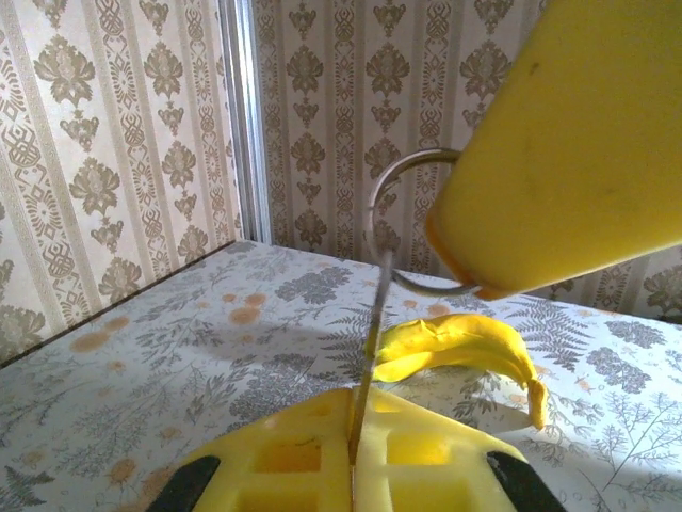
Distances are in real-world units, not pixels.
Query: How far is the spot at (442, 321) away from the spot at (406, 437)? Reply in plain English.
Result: As the crow flies, the spot at (442, 321) to the spot at (406, 437) is 14.1 inches.
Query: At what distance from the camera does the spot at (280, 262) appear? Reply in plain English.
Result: The depth of the spot at (280, 262) is 27.1 inches.
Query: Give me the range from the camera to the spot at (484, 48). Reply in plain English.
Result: Measured from the camera, the spot at (484, 48) is 21.5 inches away.
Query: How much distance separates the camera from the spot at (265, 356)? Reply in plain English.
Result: The camera is separated from the spot at (265, 356) by 18.3 inches.
